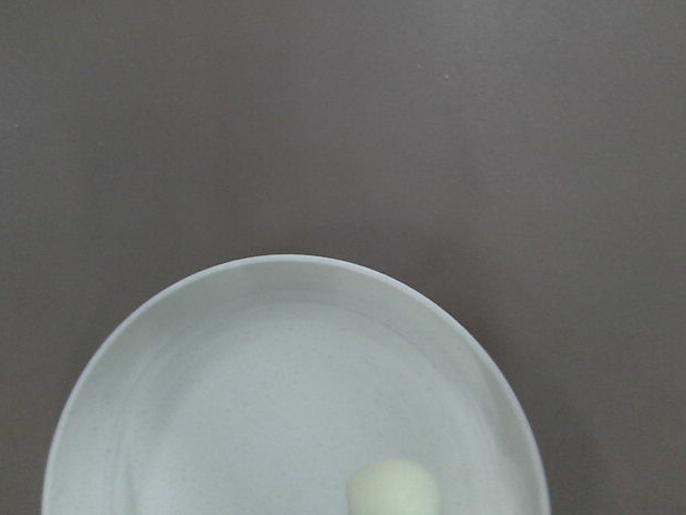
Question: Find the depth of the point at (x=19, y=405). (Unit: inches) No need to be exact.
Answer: 10 inches or so.

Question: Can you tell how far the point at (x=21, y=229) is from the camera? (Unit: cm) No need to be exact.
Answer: Approximately 26 centimetres.

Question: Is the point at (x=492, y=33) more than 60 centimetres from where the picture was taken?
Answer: no

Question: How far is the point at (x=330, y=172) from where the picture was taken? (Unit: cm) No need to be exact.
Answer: The point at (x=330, y=172) sits about 25 centimetres away.

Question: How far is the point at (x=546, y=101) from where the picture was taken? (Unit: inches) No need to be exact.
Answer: I'd say 10 inches.

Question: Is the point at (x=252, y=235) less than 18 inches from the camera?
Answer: yes

